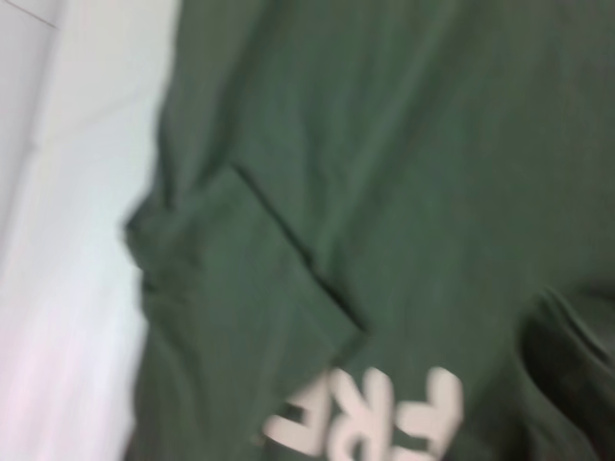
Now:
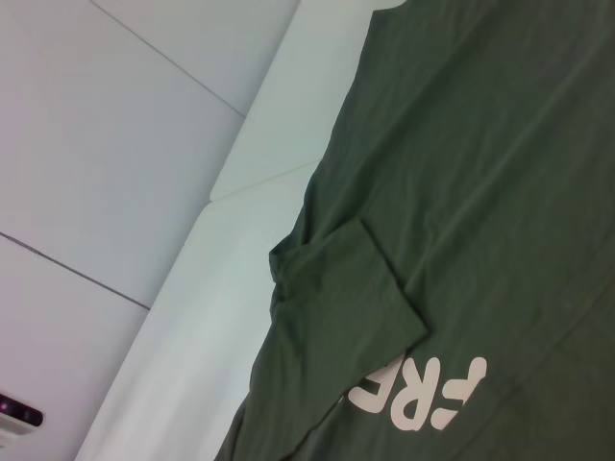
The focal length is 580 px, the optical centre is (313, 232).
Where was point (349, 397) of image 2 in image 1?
[265, 431]
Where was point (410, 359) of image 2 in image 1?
[342, 372]
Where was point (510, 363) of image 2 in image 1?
[491, 379]
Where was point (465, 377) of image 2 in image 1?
[426, 399]
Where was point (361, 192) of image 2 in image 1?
[227, 126]
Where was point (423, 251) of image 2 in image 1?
[328, 208]
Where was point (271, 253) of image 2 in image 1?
[125, 227]
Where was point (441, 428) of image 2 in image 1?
out of view
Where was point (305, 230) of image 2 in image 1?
[164, 188]
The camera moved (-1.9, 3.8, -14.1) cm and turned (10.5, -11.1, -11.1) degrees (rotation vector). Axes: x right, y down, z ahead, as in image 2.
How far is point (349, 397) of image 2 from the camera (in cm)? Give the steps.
Match in image 1: (265, 431)
Lens distortion: small
With the camera's turn undone = (265, 431) rotated by (-10.5, 11.1, 11.1) degrees = (327, 555)
Shift in y = 555 - 397 = 158 px
Pixels from centre = 555 - 232 = 323 px
Depth = (focal length × move down - pixels from centre × move ahead) / shift = (580 × 3.8 - 323 × (-14.1)) / 158 = (2204 - (-4554.3)) / 158 = 6758.3 / 158 = 42.8 cm
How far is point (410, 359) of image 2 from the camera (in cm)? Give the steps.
Match in image 1: (342, 372)
Lens distortion: small
With the camera's turn undone = (342, 372) rotated by (-10.5, 11.1, 11.1) degrees = (421, 511)
Shift in y = 511 - 359 = 152 px
Pixels from centre = 511 - 232 = 279 px
Depth = (focal length × move down - pixels from centre × move ahead) / shift = (580 × 3.8 - 279 × (-14.1)) / 152 = (2204 - (-3933.9)) / 152 = 6137.9 / 152 = 40.4 cm
